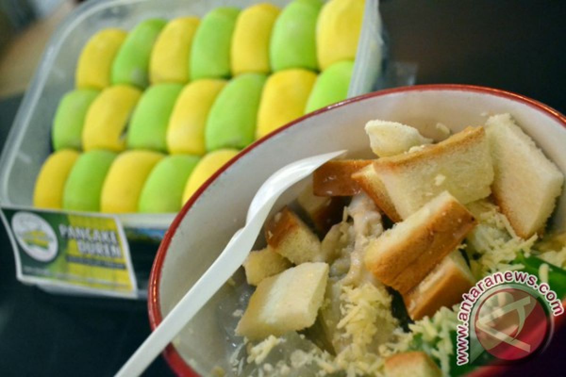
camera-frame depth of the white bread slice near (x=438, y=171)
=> 10.8 inches.
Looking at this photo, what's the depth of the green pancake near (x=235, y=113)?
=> 22.0 inches.
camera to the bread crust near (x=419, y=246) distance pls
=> 10.2 inches.
